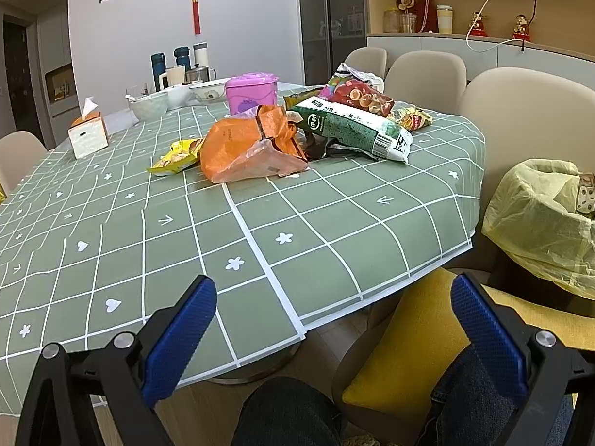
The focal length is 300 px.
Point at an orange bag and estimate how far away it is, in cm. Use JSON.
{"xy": [243, 144], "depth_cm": 29.5}
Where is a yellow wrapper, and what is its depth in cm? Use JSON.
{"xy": [174, 157], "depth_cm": 35.4}
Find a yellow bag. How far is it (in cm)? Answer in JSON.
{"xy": [553, 222], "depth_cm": 33.0}
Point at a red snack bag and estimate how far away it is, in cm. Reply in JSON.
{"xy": [360, 96], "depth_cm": 38.4}
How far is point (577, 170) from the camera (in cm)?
43.4
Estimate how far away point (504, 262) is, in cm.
45.3
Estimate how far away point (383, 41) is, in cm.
142.6
